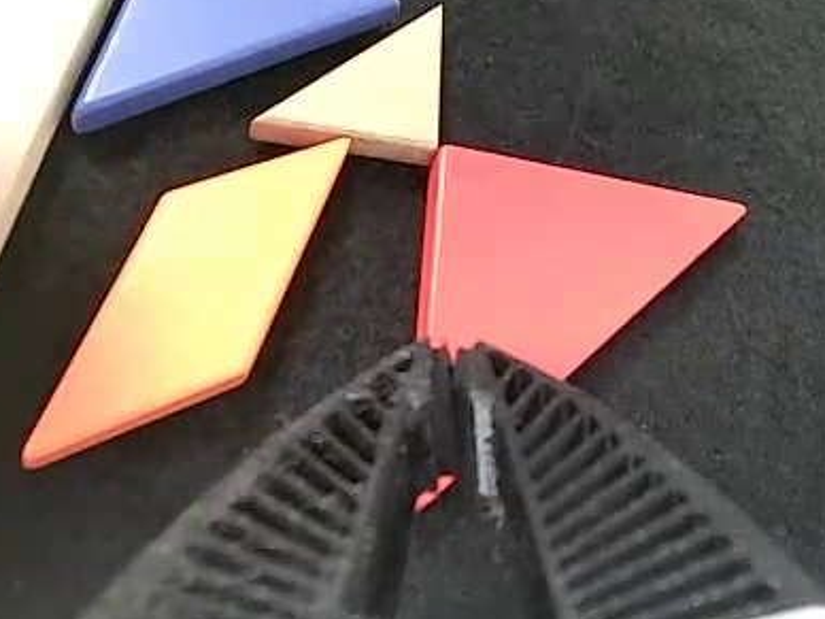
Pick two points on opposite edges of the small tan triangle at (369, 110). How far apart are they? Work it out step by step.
True size ≈ 2.1 cm
Opposite edges: (340, 64), (400, 160)
Size in the image = √((400 − 340)² + (160 − 64)²) = 113 px
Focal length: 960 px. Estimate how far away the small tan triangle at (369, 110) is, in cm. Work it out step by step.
Distance from the camera = focal length × true size / size in the image = 960 × 2.1 / 113 = 17.8 cm
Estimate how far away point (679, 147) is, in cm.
20.7
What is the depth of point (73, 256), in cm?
15.9
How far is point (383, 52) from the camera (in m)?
0.19
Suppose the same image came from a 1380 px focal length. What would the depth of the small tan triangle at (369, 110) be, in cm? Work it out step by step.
Distance from the camera = focal length × true size / size in the image = 1380 × 2.1 / 113 = 25.6 cm
